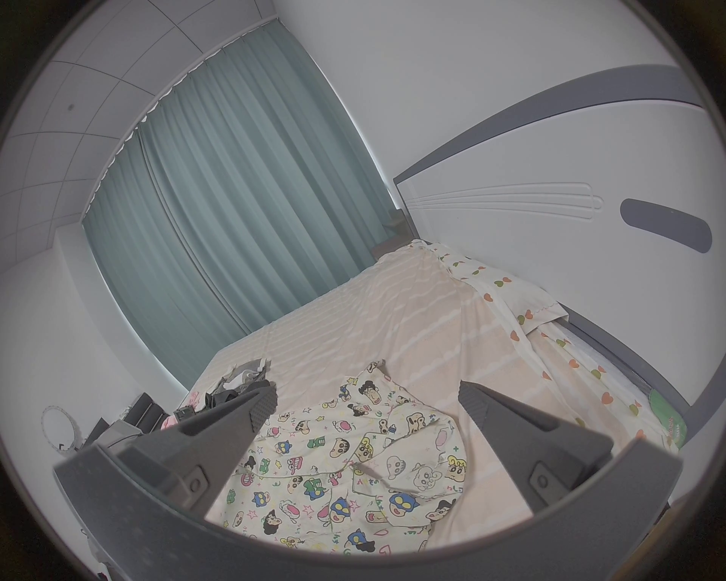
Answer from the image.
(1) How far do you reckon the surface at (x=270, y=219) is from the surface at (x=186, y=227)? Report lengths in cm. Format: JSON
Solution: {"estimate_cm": 81.2}
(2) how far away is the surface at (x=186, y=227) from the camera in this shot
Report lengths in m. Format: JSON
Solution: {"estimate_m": 1.291}
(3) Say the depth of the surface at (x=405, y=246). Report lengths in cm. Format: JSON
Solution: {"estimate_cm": 128.6}
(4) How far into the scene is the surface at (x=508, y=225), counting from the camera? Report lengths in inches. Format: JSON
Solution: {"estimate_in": 16.2}
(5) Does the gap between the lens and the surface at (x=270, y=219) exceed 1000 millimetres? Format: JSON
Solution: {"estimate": true}
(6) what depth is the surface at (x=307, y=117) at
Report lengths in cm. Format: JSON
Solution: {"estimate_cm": 116.6}
